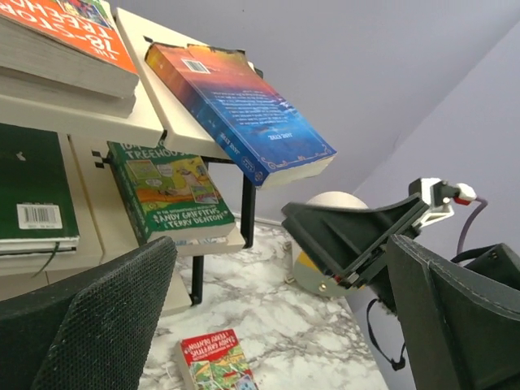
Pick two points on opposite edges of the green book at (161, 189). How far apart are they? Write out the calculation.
Physical size ≈ 13.4 cm
Opposite edges: (121, 194), (213, 183)
Size in the image = sqrt((213 - 121)^2 + (194 - 183)^2) = 93 px
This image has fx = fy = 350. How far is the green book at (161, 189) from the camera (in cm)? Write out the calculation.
Distance = focal length * physical size / size in the image = 350 * 13.4 / 93 = 50.4 cm
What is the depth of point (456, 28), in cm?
82.1
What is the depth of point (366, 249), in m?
0.308
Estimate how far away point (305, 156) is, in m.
0.408
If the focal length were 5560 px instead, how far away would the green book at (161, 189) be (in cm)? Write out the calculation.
Distance = focal length * physical size / size in the image = 5560 * 13.4 / 93 = 801.1 cm
